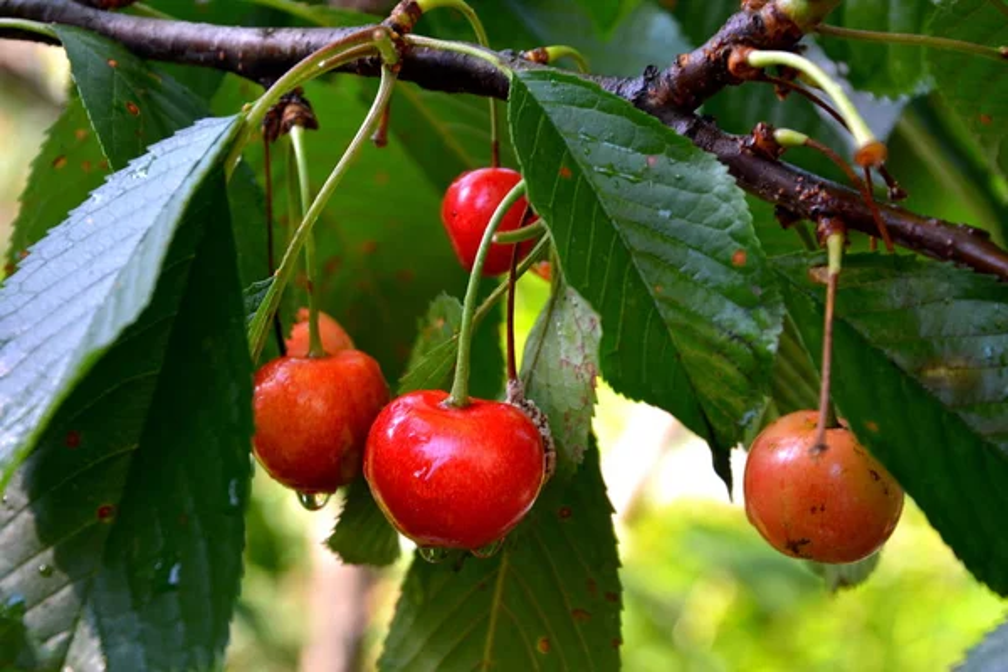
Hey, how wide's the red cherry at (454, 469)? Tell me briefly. Somewhere near 2.2 cm.
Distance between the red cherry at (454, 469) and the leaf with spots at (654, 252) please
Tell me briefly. About 3.7 cm, straight-line.
